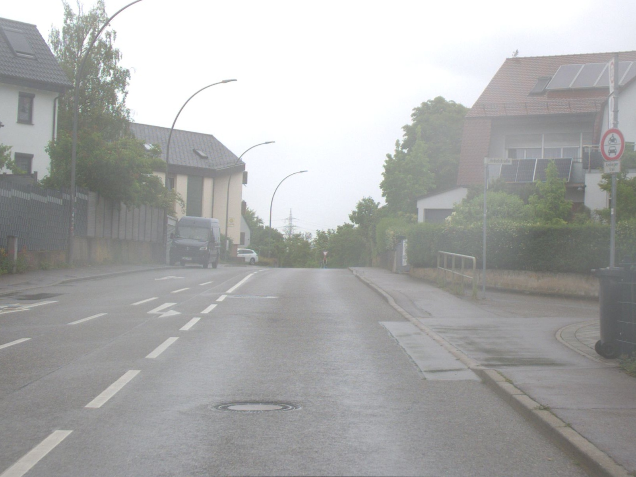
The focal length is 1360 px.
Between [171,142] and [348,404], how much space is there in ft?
190

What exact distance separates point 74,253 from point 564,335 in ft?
100

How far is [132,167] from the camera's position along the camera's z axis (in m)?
55.5

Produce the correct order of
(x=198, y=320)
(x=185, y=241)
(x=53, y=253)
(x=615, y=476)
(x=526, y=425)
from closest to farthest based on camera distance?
1. (x=615, y=476)
2. (x=526, y=425)
3. (x=198, y=320)
4. (x=53, y=253)
5. (x=185, y=241)

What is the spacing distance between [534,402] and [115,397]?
144 inches

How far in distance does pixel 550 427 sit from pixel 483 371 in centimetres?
429

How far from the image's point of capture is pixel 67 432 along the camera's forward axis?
33.0 feet

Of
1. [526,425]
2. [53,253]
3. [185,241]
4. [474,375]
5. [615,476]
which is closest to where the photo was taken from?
[615,476]

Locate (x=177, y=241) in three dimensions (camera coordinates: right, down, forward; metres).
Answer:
(-7.51, 0.15, 72.63)

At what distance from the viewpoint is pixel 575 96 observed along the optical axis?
2459 inches

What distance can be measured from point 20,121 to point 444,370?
4802 cm

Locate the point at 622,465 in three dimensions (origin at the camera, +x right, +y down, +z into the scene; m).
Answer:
(1.87, 1.39, 8.38)

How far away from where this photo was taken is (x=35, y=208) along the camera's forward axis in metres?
41.7

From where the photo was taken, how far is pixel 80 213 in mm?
48705

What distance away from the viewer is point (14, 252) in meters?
38.4

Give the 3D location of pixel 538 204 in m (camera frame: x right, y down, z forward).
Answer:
(7.95, -1.21, 49.03)

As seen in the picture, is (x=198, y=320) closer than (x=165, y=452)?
No

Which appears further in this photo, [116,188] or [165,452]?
[116,188]

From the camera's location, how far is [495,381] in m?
13.4

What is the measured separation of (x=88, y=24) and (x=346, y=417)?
68570 millimetres

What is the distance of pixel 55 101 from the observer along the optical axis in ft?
202

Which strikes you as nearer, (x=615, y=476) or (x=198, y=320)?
(x=615, y=476)

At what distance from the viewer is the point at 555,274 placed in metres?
39.0
